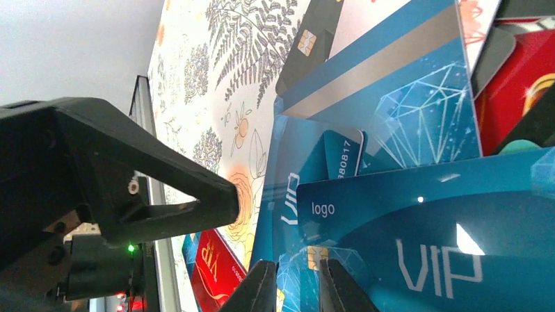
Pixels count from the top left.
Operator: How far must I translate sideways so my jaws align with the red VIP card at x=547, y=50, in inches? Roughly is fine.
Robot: 2 inches to the right
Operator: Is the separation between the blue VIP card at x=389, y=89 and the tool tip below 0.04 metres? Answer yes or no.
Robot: no
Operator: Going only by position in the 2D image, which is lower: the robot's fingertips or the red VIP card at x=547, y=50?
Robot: the robot's fingertips
